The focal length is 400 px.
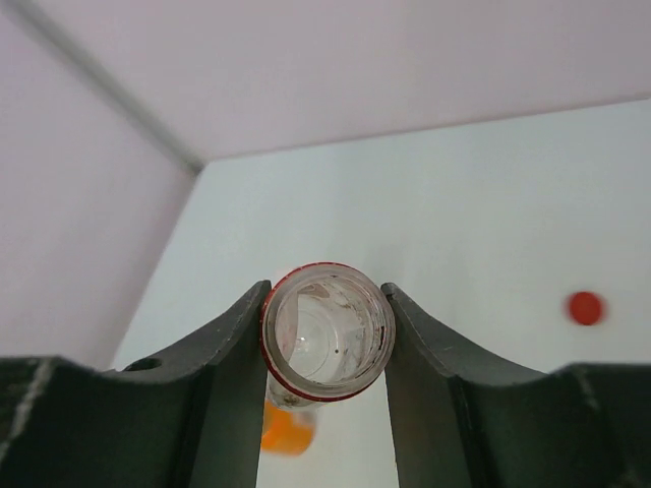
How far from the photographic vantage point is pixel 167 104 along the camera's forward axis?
846 mm

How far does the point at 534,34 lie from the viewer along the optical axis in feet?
1.724

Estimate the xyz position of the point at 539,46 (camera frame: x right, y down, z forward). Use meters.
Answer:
(0.286, -0.274, 0.537)

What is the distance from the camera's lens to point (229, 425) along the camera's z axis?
0.272ft

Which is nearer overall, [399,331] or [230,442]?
[230,442]

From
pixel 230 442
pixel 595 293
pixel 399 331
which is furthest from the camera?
pixel 595 293

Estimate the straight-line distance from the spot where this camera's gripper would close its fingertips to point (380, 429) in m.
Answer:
0.415

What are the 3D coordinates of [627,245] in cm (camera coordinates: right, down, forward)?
(35.7, -0.1, 47.3)

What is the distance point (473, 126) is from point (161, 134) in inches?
27.22

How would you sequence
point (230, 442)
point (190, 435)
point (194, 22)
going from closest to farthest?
1. point (190, 435)
2. point (230, 442)
3. point (194, 22)

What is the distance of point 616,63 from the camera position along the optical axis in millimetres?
532

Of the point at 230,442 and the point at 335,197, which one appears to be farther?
the point at 335,197

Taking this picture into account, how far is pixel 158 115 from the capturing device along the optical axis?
891mm

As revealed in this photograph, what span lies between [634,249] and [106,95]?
96.2 centimetres

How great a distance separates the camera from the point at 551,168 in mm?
566

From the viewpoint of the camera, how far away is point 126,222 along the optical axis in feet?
2.888

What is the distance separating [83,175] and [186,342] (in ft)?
2.822

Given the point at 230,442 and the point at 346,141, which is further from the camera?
the point at 346,141

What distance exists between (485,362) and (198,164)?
1.030 meters

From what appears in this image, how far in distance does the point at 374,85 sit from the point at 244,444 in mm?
661

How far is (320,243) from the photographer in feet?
2.275

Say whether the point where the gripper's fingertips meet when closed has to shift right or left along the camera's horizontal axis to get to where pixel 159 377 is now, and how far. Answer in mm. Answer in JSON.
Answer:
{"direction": "left", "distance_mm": 26}

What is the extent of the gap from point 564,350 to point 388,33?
0.485m

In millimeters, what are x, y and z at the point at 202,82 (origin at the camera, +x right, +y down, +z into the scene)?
(-246, -316, 763)

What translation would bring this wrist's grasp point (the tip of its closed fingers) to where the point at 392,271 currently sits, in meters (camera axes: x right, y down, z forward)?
(0.095, 0.022, 0.453)

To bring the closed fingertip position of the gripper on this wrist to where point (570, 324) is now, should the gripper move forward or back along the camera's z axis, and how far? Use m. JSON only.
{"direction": "forward", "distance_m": 0.311}

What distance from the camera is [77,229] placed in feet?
2.589
